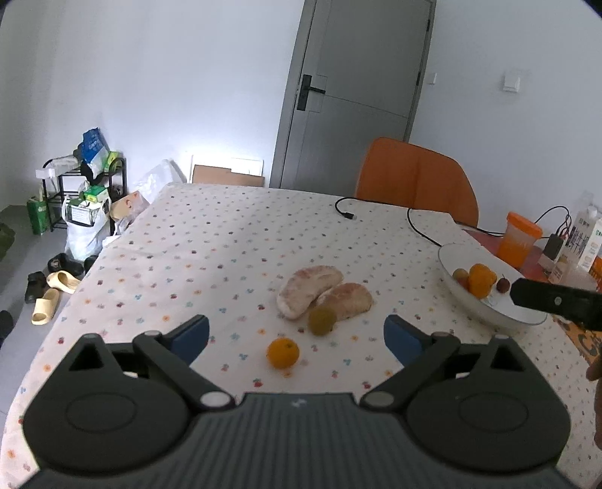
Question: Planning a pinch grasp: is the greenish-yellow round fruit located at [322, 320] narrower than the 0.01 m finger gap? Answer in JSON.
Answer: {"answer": false}

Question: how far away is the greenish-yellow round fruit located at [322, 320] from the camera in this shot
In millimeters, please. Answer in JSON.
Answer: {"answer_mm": 251}

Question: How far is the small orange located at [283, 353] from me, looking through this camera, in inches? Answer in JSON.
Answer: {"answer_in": 8.2}

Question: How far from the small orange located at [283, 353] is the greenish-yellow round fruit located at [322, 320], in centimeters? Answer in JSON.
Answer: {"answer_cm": 5.7}

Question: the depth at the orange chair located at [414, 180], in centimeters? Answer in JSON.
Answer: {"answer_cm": 85.6}

